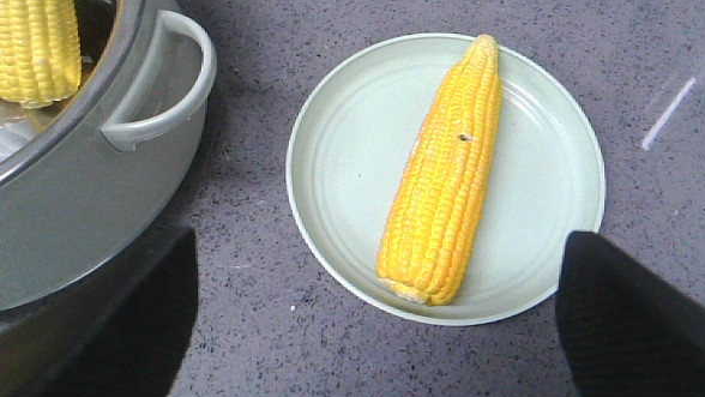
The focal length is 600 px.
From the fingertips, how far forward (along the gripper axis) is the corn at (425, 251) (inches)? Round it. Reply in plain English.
Only counting the approach direction, the corn at (425, 251) is forward of the fingertip plane by 7 inches.

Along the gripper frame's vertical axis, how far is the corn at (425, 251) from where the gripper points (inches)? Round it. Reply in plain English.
The up/down offset of the corn at (425, 251) from the tool axis, in the gripper's own frame, is 4 inches down.

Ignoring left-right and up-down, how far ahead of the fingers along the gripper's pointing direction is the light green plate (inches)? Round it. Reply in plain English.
In the gripper's forward direction, the gap from the tips to the light green plate measures 11 inches.

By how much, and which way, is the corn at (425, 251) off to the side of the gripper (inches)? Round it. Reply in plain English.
The left-right offset of the corn at (425, 251) with respect to the end effector is 1 inch to the right.

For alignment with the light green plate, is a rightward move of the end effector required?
no

